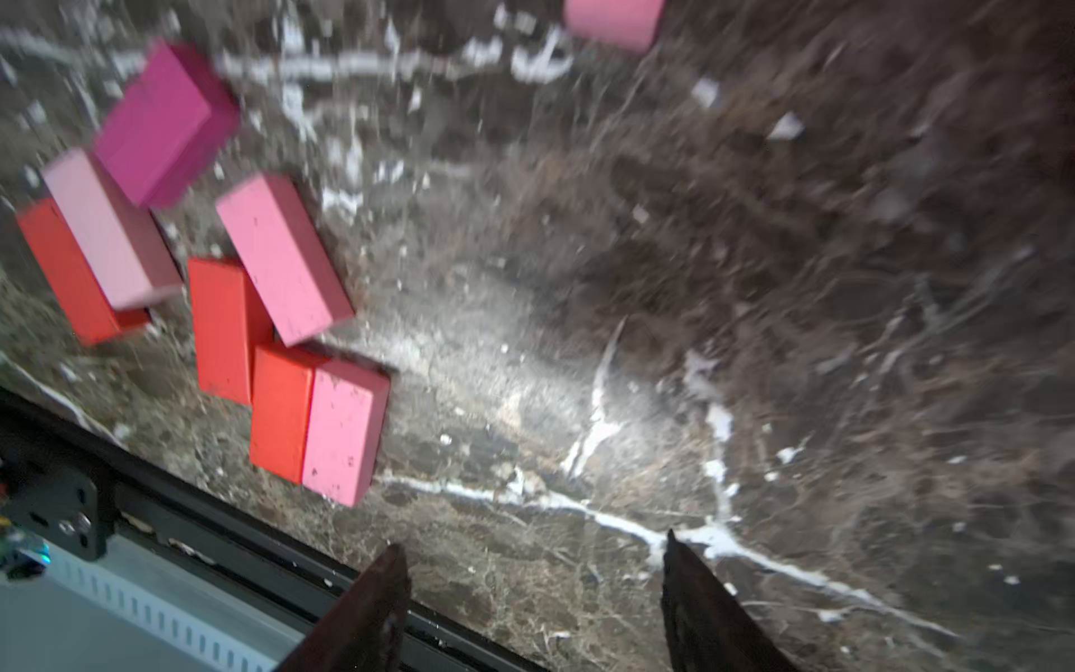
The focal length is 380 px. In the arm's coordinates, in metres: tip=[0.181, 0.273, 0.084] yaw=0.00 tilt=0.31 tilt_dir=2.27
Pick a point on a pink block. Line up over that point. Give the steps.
Pink block: pixel (173, 120)
Spot straight below the gripper: (569, 427)
Gap right in the picture ~ -0.159 m
Gap up in the picture ~ 0.117 m
Picture right, in the arm's axes = (cos(yaw), sin(yaw)) = (cos(0.00), sin(0.00)) = (1.000, 0.000)
Picture up, in the arm's axes = (-sin(yaw), cos(yaw)) = (0.000, 1.000)
Move = gap right * picture right + gap up * picture up = -0.159 * (1.000, 0.000) + 0.117 * (0.000, 1.000) = (-0.159, 0.117) m
New position = tip + move = (0.181, 0.273) + (-0.159, 0.117) = (0.022, 0.390) m
Length of the move = sqrt((-0.159)**2 + 0.117**2) = 0.197 m
Lined up before the move (within 0.02 m)? 0.197 >= 0.02, so no
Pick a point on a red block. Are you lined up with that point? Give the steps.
Red block: pixel (233, 325)
Spot straight below the gripper: (569, 427)
Gap right in the picture ~ -0.150 m
Gap up in the picture ~ 0.039 m
Picture right, in the arm's axes = (cos(yaw), sin(yaw)) = (cos(0.00), sin(0.00)) = (1.000, 0.000)
Picture up, in the arm's axes = (-sin(yaw), cos(yaw)) = (0.000, 1.000)
Move = gap right * picture right + gap up * picture up = -0.150 * (1.000, 0.000) + 0.039 * (0.000, 1.000) = (-0.150, 0.039) m
New position = tip + move = (0.181, 0.273) + (-0.150, 0.039) = (0.031, 0.312) m
Length of the move = sqrt((-0.150)**2 + 0.039**2) = 0.155 m
Lined up (within 0.02 m)? 0.155 >= 0.02, so no
